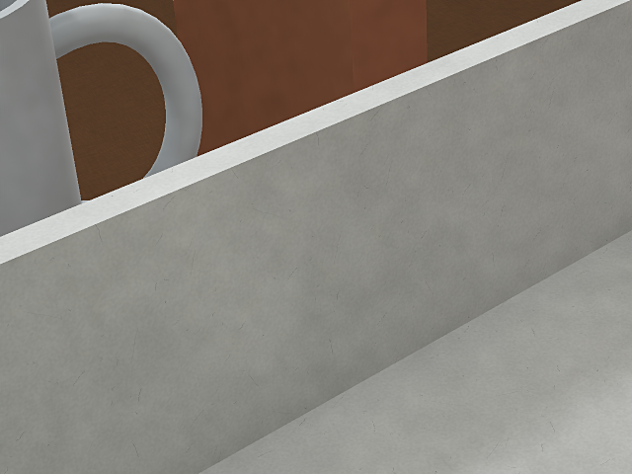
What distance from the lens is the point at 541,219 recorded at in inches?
13.35

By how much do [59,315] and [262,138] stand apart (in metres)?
0.058

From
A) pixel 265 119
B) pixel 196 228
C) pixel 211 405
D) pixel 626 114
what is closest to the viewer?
pixel 196 228

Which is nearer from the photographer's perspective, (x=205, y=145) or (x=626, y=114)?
(x=626, y=114)

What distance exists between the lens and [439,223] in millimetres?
313

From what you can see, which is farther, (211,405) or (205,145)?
(205,145)

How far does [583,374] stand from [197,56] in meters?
1.436

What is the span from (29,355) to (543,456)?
0.117 metres

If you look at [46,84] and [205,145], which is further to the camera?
[205,145]

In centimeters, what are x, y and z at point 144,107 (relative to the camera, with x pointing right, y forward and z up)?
(-33.6, 252.5, 25.5)

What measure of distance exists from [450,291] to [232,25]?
4.164ft

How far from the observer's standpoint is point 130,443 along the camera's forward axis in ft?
0.900

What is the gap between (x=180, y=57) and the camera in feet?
1.103

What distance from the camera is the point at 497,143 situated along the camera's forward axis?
12.41 inches

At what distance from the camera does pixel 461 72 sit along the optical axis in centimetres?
29.7

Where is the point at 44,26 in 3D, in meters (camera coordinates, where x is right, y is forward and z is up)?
(-0.065, 0.310, 0.051)

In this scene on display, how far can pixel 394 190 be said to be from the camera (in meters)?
0.298

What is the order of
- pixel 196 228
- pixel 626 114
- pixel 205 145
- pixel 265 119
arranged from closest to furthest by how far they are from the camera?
pixel 196 228, pixel 626 114, pixel 265 119, pixel 205 145

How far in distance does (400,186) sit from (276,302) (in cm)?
4.1

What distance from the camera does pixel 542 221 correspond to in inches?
13.38

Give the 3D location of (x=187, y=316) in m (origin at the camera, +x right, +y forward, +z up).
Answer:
(-0.027, 0.271, -0.017)

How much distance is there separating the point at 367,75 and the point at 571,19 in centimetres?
99.1

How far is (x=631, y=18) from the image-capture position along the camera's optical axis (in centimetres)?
33.1
